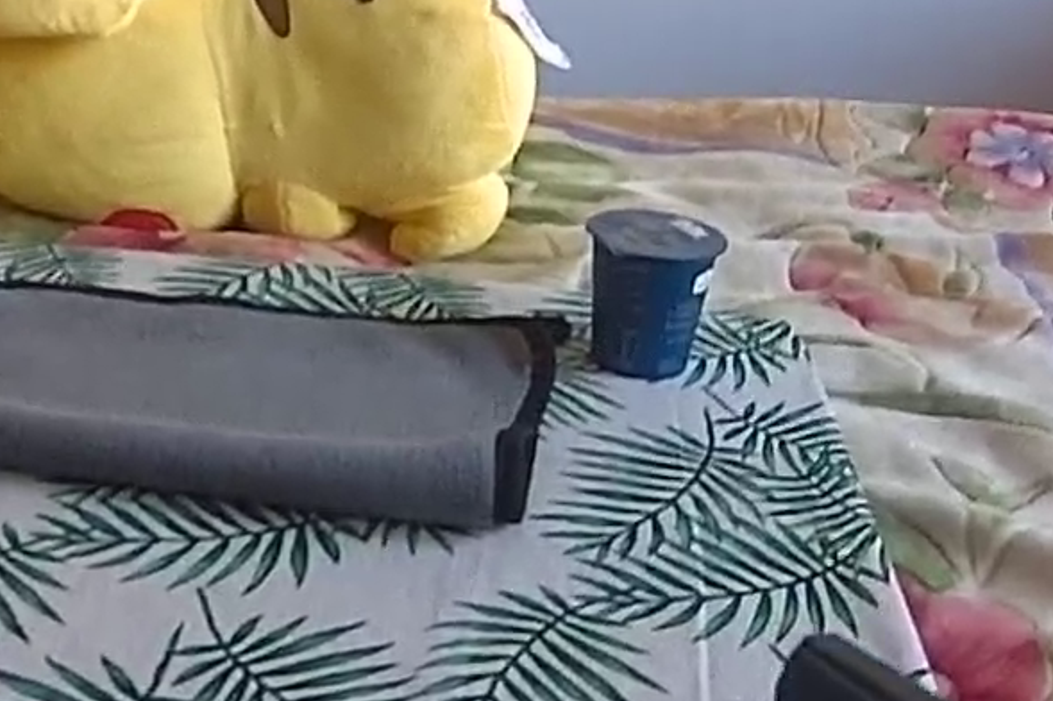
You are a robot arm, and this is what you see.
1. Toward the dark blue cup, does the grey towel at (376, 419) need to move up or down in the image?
up
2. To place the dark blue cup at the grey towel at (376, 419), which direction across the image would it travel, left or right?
left
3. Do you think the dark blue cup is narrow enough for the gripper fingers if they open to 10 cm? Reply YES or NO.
YES
